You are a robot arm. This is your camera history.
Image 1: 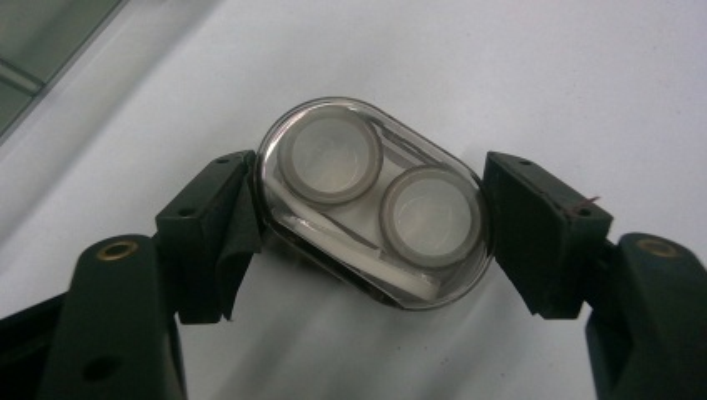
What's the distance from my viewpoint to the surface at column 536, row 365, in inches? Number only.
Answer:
4.0
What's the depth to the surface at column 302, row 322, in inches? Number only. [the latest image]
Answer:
4.0
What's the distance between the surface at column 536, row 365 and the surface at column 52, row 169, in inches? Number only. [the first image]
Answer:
5.9
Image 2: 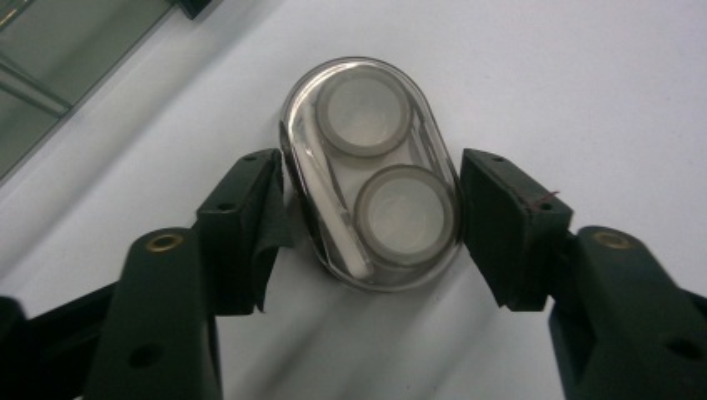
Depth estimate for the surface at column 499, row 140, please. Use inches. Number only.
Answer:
4.5
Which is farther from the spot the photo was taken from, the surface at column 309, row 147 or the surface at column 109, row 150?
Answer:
surface at column 109, row 150
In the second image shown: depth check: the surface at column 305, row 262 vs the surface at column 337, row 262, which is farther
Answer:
surface at column 305, row 262
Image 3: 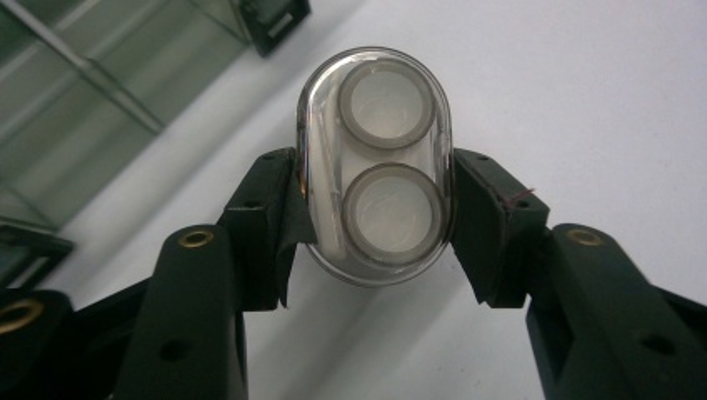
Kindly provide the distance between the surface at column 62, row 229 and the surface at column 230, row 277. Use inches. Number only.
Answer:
4.0
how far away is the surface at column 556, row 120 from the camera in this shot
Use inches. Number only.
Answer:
5.6
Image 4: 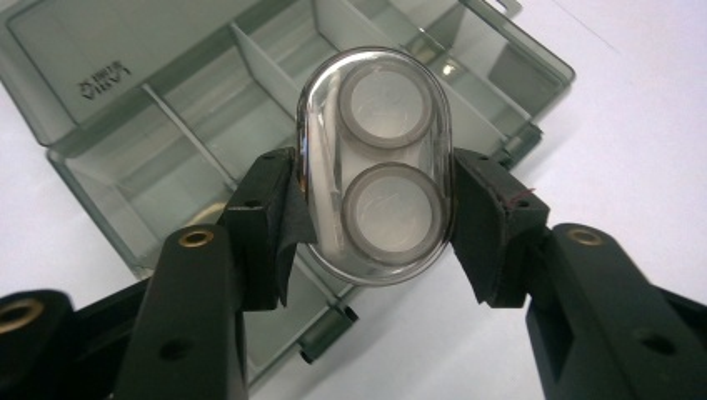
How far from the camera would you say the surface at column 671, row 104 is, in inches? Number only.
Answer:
8.1
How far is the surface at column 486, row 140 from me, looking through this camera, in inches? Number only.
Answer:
6.3
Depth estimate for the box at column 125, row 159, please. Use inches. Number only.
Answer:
7.5
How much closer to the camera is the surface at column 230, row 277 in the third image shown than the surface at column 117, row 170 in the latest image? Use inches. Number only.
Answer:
5.0
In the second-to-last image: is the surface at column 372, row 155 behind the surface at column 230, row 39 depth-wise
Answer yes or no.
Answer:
no
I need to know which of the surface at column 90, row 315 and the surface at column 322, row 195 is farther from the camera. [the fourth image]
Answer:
surface at column 322, row 195
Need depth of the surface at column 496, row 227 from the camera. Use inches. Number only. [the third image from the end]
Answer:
3.0
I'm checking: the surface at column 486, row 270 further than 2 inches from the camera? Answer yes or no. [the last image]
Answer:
yes
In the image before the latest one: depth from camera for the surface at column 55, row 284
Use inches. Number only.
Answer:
4.7
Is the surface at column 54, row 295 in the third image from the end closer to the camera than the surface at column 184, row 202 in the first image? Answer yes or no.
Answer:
no
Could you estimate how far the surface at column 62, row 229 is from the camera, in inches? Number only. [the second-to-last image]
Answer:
4.9
